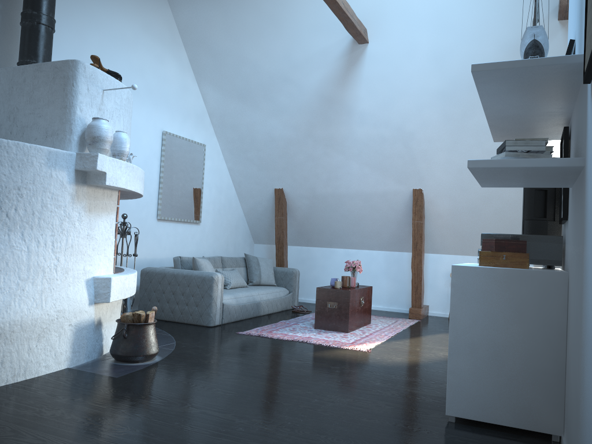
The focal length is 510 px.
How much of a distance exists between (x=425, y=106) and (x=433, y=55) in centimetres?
65

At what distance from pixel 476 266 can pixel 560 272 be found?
17.4 inches

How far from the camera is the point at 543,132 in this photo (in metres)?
3.41

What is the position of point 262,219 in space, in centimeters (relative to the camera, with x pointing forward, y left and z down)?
(881, 57, -3)

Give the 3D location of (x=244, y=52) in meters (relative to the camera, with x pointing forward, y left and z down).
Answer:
(6.96, 0.69, -2.30)

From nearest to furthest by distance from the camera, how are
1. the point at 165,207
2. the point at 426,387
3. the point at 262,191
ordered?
1. the point at 426,387
2. the point at 165,207
3. the point at 262,191

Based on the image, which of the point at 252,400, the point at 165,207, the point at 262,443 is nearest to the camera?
the point at 262,443

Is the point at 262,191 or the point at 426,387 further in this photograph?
the point at 262,191

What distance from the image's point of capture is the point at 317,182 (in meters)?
7.90

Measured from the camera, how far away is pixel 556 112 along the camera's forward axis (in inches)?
116

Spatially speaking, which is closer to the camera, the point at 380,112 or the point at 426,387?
the point at 426,387

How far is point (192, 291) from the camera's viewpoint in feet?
19.3

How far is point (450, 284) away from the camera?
25.6 ft

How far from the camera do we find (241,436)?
8.60 feet

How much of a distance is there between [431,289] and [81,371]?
558 centimetres

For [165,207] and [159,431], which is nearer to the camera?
[159,431]

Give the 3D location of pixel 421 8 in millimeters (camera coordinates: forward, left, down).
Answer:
(5824, -1422, -2420)

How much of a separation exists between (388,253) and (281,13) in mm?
3967

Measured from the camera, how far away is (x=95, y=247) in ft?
13.4

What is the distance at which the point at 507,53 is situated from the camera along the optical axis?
228 inches

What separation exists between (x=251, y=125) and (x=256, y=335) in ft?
11.4

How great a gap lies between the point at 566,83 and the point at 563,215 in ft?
2.93

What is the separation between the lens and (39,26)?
459cm
